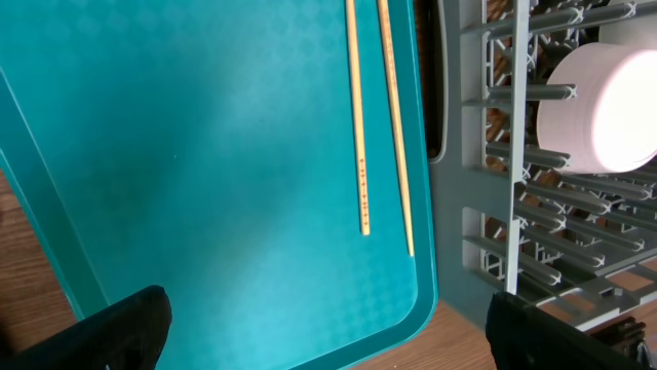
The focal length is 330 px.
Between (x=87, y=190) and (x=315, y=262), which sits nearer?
(x=87, y=190)

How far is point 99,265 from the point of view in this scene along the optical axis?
0.824ft

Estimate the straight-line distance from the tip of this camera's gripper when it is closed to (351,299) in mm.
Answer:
250

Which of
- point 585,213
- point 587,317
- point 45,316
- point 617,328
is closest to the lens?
point 45,316

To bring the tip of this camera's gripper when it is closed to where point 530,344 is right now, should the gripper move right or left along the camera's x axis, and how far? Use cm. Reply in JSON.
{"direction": "right", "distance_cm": 4.7}

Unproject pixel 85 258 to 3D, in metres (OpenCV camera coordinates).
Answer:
(-0.182, 0.054, 0.247)

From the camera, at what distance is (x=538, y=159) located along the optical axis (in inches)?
10.54

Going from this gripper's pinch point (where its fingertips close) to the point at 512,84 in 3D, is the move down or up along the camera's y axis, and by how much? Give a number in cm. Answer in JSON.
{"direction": "up", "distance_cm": 9.9}

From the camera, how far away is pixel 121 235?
0.251 metres

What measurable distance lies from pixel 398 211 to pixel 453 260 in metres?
0.068

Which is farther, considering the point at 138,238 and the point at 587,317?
the point at 587,317

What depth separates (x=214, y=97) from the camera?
0.249 meters

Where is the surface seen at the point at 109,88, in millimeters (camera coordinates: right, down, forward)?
(-151, -66, 227)

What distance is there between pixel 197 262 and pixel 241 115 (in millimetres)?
126

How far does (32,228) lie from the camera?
0.232 meters

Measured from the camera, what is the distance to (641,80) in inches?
9.97

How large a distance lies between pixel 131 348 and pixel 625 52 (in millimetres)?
357

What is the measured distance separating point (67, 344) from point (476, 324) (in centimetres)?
32.0

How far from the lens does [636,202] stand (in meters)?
0.402

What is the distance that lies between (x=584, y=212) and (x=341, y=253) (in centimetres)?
30.7

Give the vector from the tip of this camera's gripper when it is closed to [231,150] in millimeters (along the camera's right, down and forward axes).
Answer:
(-76, -61, 167)

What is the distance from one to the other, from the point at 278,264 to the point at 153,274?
0.332 feet

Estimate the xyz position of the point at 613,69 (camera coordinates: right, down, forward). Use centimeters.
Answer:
(21.7, -8.9, 25.2)

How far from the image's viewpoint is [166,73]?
0.235 meters

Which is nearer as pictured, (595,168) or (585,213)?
(595,168)

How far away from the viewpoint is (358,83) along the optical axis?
0.278 metres

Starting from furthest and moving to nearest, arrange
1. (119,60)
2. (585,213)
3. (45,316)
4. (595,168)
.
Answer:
(585,213)
(595,168)
(45,316)
(119,60)
